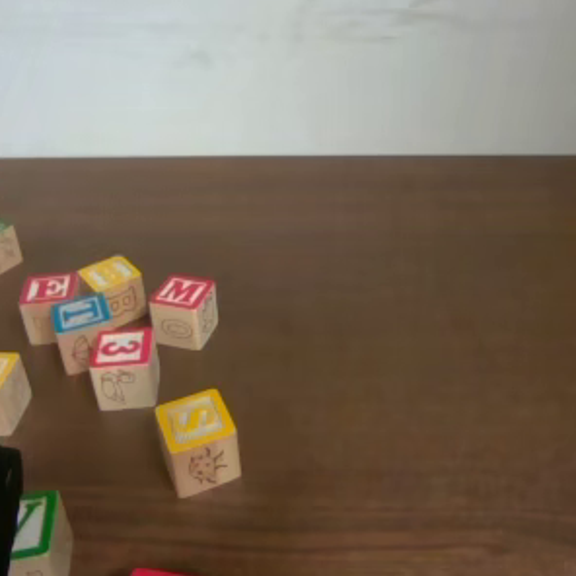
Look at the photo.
Can you estimate how wide the yellow block located at (195, 421) actually is in cm? Roughly is fine. Number only.
3
I'd like the distance from the camera to the yellow block located at (195, 421). Give it in cm. Roughly is fine. Number only.
29
